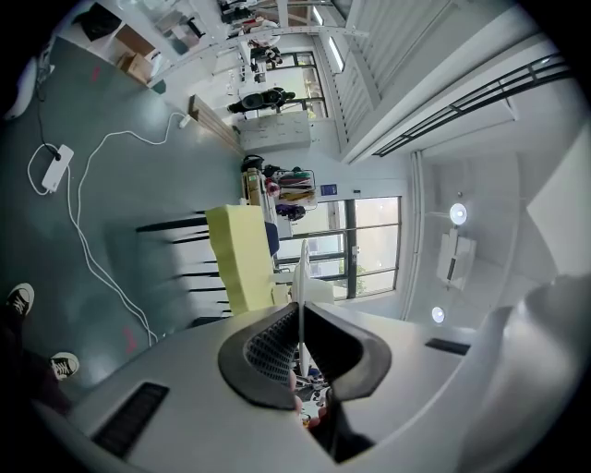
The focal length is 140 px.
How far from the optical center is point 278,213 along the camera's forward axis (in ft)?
11.46

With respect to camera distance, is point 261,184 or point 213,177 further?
point 261,184

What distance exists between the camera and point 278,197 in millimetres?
3510

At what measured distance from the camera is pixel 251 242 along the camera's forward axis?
918 millimetres

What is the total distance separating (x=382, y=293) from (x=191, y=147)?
250.18 inches

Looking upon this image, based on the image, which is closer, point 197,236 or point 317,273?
point 197,236

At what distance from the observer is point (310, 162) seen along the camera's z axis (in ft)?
11.65

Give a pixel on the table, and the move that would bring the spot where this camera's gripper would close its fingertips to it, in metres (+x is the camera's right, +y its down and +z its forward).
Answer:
(236, 254), offset (-0.319, 0.044, 0.573)

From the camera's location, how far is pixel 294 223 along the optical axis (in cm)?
412.2

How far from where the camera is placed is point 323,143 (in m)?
3.44

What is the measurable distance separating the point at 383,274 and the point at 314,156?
4.60m

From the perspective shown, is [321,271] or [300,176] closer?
[300,176]

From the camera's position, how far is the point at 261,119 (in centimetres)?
292.5

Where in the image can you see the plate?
[301,275]

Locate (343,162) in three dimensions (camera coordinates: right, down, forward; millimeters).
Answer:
(1292, -2033, 3494)

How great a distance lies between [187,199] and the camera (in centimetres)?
113.9

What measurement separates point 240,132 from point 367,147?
3.08 metres

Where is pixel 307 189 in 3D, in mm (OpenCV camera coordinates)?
(240, -1113, 3290)

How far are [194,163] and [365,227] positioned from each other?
4421 mm
